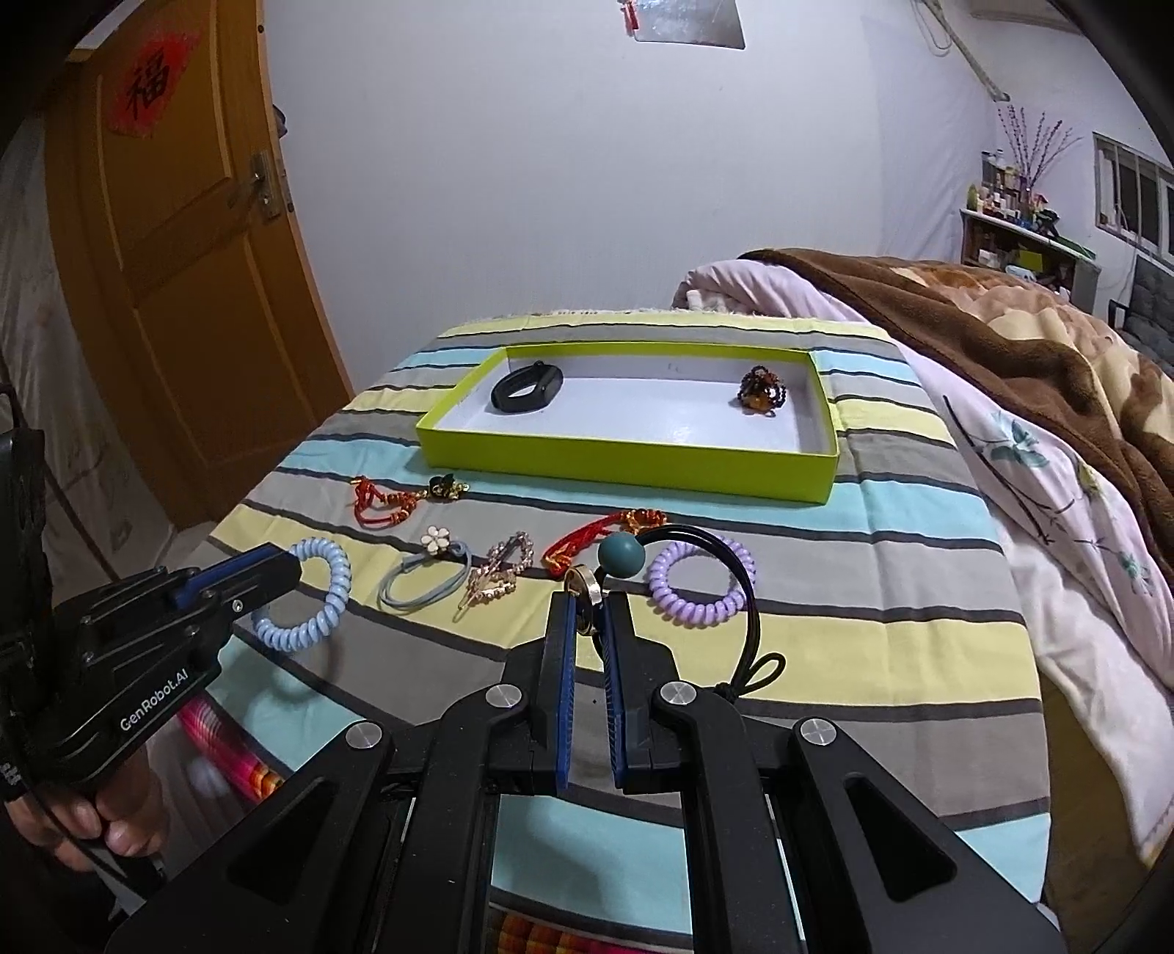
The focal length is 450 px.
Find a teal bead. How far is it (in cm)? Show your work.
Location: (621, 555)
Opposite edges: (621, 531), (621, 578)
Size in pixels = 578 - 531 = 47 px
Actual size ≈ 1.3 cm
Depth = focal length * actual size / size in pixels = 450 * 1.3 / 47 = 12.4 cm
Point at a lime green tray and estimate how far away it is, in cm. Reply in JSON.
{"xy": [637, 412], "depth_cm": 34.1}
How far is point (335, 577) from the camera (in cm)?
16.7
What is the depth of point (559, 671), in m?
0.083
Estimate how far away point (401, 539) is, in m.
0.270
